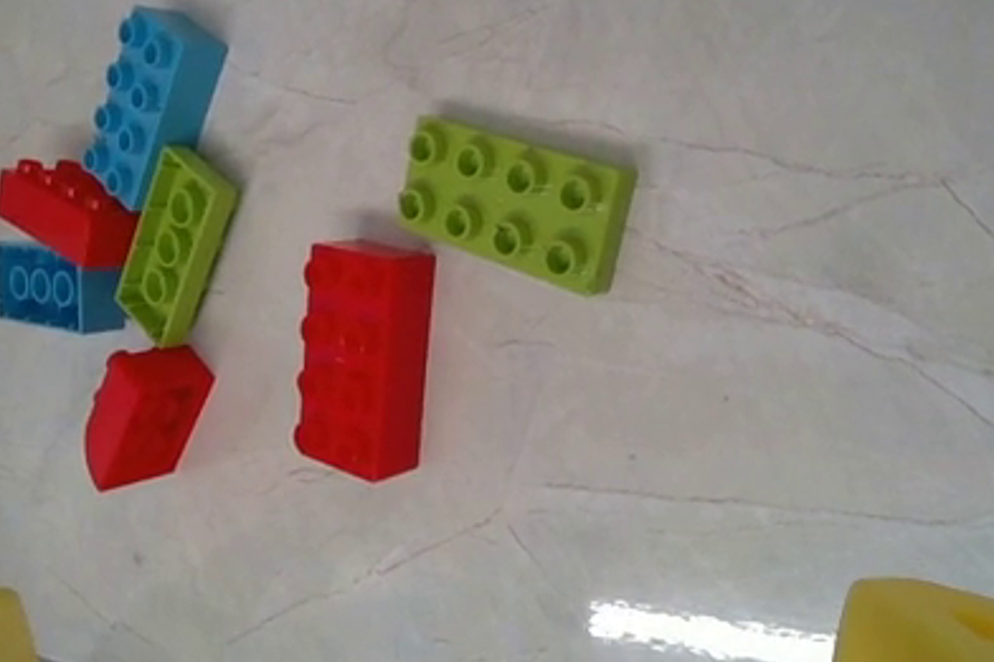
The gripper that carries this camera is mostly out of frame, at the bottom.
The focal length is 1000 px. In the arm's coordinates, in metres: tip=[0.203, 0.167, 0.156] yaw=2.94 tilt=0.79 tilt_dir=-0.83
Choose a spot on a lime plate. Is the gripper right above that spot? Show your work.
Lime plate: pixel (518, 201)
Going straight down, the gripper lands at: (881, 407)
Offset right in the picture ≈ -0.085 m
Offset up in the picture ≈ 0.045 m
Picture right, in the arm's axes = (cos(yaw), sin(yaw)) = (cos(2.94), sin(2.94)) = (-0.980, 0.200)
Picture up, in the arm's axes = (-sin(yaw), cos(yaw)) = (-0.200, -0.980)
Move = offset right × picture right + offset up × picture up = -0.085 × (-0.980, 0.200) + 0.045 × (-0.200, -0.980) = (0.074, -0.061) m
New position = tip + move = (0.203, 0.167) + (0.074, -0.061) = (0.277, 0.106) m
Distance to move = √(0.074² + (-0.061)²) = 0.096 m
Lined up (within 0.02 m)? 0.096 ≥ 0.02, so no
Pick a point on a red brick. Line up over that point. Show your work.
Red brick: pixel (366, 358)
Going straight down, the gripper lands at: (881, 407)
Offset right in the picture ≈ -0.130 m
Offset up in the picture ≈ 0.003 m
Picture right, in the arm's axes = (cos(yaw), sin(yaw)) = (cos(2.94), sin(2.94)) = (-0.980, 0.200)
Picture up, in the arm's axes = (-sin(yaw), cos(yaw)) = (-0.200, -0.980)
Move = offset right × picture right + offset up × picture up = -0.130 × (-0.980, 0.200) + 0.003 × (-0.200, -0.980) = (0.127, -0.029) m
New position = tip + move = (0.203, 0.167) + (0.127, -0.029) = (0.330, 0.138) m
Distance to move = √(0.127² + (-0.029)²) = 0.130 m
Lined up before moving (within 0.02 m)? 0.130 ≥ 0.02, so no
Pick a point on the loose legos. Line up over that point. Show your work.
Loose legos: pixel (161, 244)
Going straight down, the gripper lands at: (881, 407)
Offset right in the picture ≈ -0.233 m
Offset up in the picture ≈ 0.034 m
Picture right, in the arm's axes = (cos(yaw), sin(yaw)) = (cos(2.94), sin(2.94)) = (-0.980, 0.200)
Picture up, in the arm's axes = (-sin(yaw), cos(yaw)) = (-0.200, -0.980)
Move = offset right × picture right + offset up × picture up = -0.233 × (-0.980, 0.200) + 0.034 × (-0.200, -0.980) = (0.222, -0.080) m
New position = tip + move = (0.203, 0.167) + (0.222, -0.080) = (0.425, 0.087) m
Distance to move = √(0.222² + (-0.080)²) = 0.236 m
Lined up before moving (within 0.02 m)? 0.236 ≥ 0.02, so no
